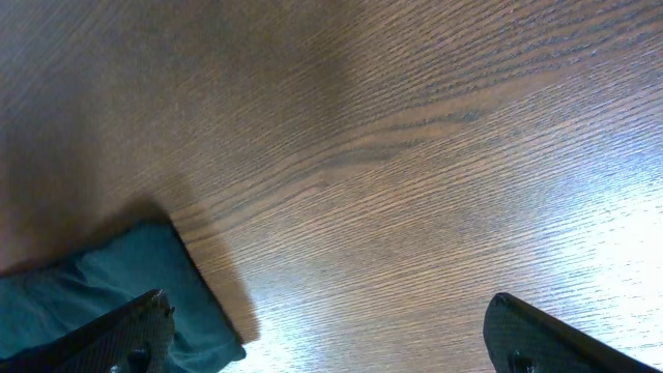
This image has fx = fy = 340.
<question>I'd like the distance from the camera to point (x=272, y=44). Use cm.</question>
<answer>20.3 centimeters</answer>
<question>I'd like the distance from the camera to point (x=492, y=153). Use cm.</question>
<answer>17.9 centimeters</answer>
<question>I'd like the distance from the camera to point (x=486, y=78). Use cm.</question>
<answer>17.1 centimeters</answer>
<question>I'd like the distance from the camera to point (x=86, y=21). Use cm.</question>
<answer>24.5 centimeters</answer>
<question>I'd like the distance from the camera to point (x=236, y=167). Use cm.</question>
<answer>23.5 centimeters</answer>
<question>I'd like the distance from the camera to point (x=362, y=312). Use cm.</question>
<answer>23.2 centimeters</answer>
